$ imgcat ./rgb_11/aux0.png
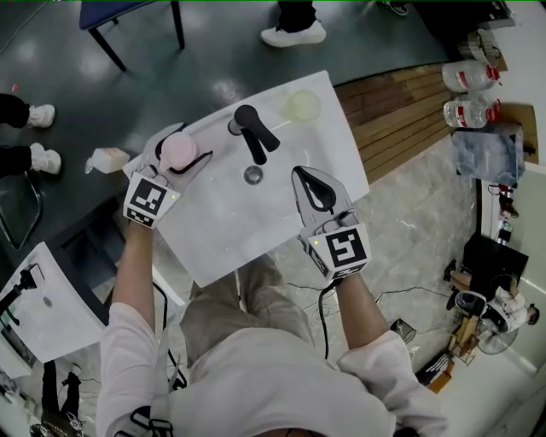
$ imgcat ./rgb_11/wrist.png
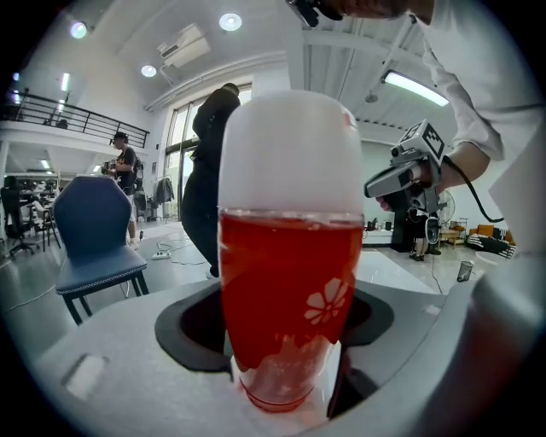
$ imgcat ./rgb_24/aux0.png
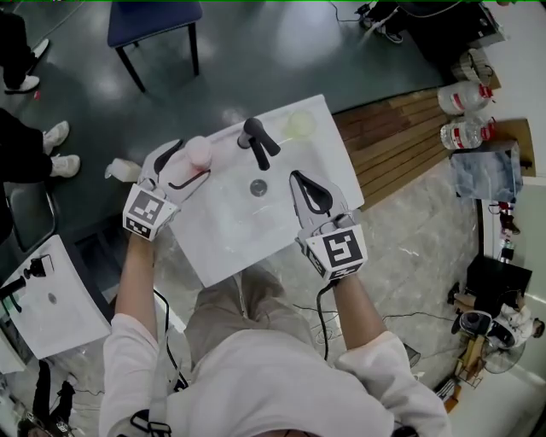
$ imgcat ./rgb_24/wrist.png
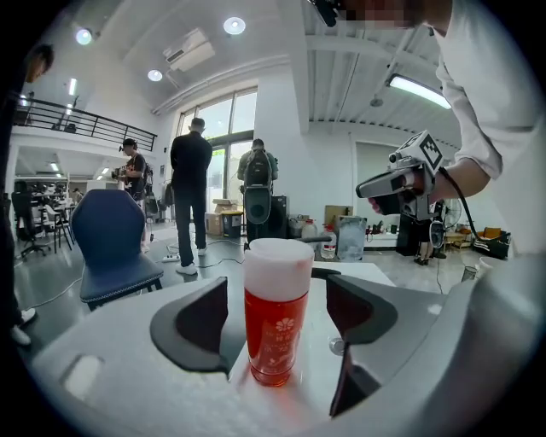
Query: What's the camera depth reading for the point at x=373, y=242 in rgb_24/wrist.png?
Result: 259 cm
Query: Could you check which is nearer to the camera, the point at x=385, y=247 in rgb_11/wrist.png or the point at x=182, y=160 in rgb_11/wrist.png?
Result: The point at x=385, y=247 in rgb_11/wrist.png
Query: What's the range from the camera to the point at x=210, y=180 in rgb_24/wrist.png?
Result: 355 cm
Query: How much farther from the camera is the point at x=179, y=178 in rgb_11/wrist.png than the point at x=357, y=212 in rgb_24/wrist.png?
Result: 74 cm
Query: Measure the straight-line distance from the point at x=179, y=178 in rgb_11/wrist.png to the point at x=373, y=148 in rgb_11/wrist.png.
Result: 562 cm
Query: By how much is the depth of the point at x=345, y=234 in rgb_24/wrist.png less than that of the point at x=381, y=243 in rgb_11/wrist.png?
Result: 45 cm
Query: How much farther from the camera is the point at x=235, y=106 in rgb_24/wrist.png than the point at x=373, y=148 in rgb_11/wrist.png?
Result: 67 cm
